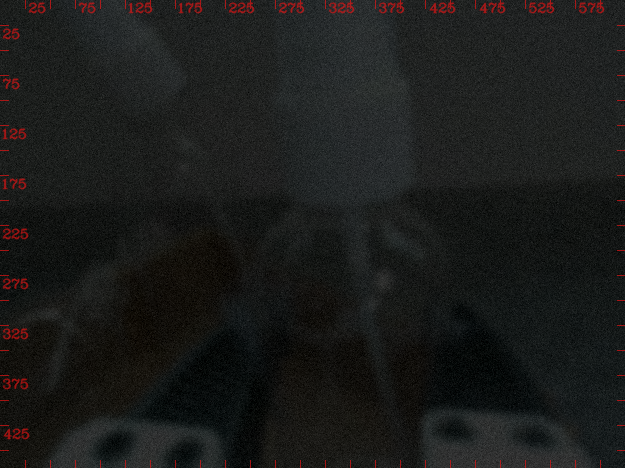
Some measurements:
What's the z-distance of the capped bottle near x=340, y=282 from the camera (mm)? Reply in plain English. The z-distance from the camera to the capped bottle near x=340, y=282 is 80 mm.
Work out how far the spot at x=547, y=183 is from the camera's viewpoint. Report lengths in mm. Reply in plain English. Looking through the camera, the spot at x=547, y=183 is about 288 mm away.
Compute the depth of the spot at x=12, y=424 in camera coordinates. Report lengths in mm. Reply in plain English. Along the camera's viewing axis, the spot at x=12, y=424 is 141 mm out.
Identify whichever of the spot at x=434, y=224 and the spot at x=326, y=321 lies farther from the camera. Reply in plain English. Of the spot at x=434, y=224 and the spot at x=326, y=321, the one farther from the camera is the spot at x=434, y=224.
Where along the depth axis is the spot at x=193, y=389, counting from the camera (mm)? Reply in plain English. From the viewpoint of this photo, the spot at x=193, y=389 is 86 mm away.
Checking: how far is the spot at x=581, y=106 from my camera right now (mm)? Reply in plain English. The z-distance from the camera to the spot at x=581, y=106 is 267 mm.
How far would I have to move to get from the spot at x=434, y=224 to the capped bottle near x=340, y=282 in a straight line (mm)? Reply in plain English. The distance separating the spot at x=434, y=224 and the capped bottle near x=340, y=282 is roughly 192 mm.
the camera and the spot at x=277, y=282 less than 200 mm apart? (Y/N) Y
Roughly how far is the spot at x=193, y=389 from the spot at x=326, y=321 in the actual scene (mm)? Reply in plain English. A string stretched from the spot at x=193, y=389 to the spot at x=326, y=321 would measure 29 mm.
